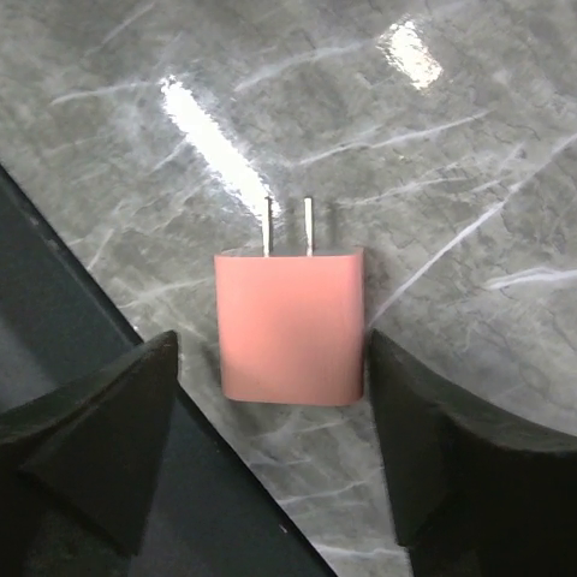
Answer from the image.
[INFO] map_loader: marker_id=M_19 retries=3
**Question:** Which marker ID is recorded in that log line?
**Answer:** The marker ID is M_19.

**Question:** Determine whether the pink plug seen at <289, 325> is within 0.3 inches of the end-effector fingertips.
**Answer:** no

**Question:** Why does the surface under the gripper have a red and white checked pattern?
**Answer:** It doesn't; it's grey with white veins.

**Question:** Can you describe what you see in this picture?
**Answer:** A pink two-prong plug adapter lies on a shiny grey marble-patterned surface between two dark gripper fingers, with a black object along the lower left.

